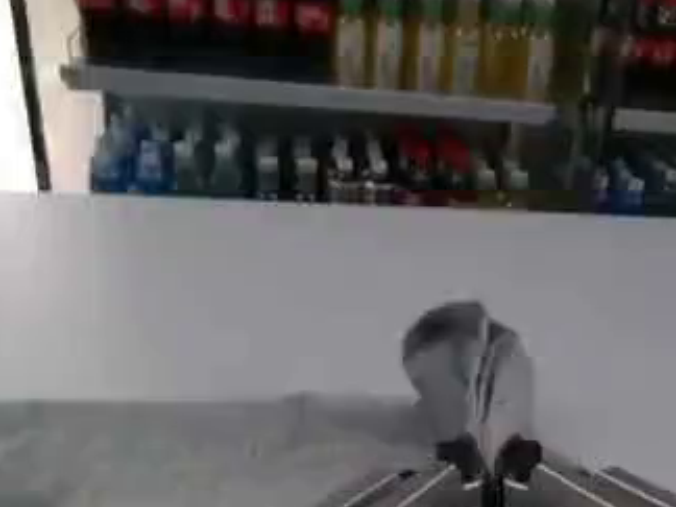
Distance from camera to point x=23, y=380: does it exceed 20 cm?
Yes.

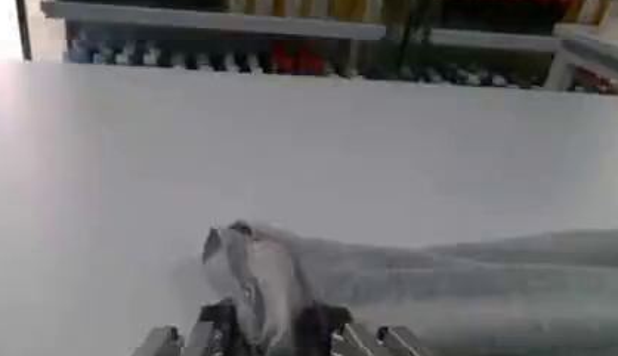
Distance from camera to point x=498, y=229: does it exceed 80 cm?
No.

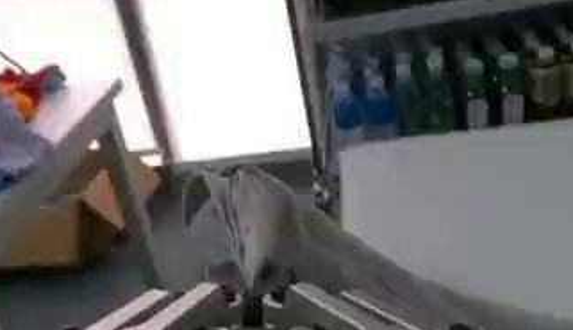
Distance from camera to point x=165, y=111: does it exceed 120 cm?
Yes.

